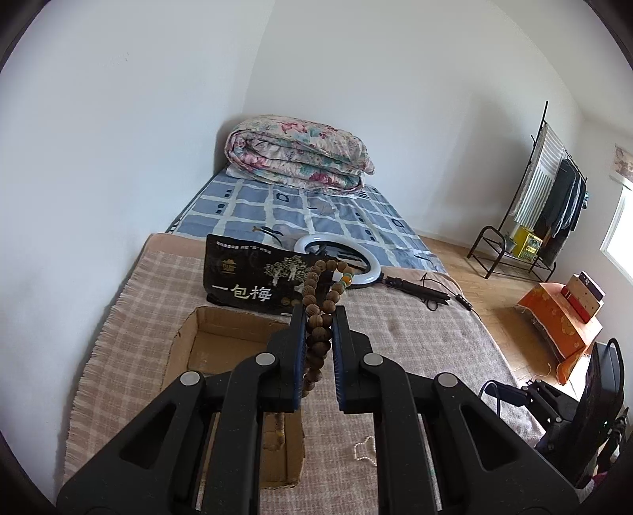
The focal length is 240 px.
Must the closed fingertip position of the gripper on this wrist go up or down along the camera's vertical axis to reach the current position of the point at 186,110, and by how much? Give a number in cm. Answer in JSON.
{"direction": "up", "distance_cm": 43.4}

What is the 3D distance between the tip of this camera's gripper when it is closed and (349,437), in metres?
0.296

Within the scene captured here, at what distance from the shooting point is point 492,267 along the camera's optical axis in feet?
5.456

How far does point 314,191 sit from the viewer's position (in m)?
1.215

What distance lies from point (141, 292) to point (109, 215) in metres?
0.165

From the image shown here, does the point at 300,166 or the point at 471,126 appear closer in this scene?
the point at 300,166

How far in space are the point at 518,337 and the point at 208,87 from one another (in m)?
2.092

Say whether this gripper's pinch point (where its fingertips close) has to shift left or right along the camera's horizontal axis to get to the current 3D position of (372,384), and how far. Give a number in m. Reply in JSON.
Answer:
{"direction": "right", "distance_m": 0.018}

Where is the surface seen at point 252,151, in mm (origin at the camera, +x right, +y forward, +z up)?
(-308, 1062, 461)

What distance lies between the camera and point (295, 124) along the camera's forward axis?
1.052 metres

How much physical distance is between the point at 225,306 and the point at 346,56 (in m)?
1.599

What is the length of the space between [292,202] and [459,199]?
5.414 feet

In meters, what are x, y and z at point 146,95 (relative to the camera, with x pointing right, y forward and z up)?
(-0.334, 0.317, 0.302)

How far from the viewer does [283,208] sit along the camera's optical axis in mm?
927

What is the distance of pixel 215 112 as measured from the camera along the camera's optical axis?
32.09 inches

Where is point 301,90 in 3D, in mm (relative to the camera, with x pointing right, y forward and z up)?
(-102, 1314, 1014)

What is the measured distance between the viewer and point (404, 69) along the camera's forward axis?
1.274 meters

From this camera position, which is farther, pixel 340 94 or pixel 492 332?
pixel 340 94

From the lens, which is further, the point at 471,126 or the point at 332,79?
the point at 471,126

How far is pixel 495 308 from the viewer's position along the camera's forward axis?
1.353 metres

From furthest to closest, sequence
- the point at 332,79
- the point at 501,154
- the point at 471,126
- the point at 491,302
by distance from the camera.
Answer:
the point at 501,154 > the point at 471,126 > the point at 491,302 > the point at 332,79

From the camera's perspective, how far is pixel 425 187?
5.898 ft

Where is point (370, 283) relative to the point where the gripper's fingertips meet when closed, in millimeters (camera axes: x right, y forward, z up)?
(140, 496, -53)

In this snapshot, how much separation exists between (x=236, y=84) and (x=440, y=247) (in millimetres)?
1988

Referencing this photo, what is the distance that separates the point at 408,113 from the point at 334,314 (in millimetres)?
1798

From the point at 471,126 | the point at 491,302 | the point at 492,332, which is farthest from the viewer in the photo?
the point at 471,126

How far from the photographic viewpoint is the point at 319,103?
1.380m
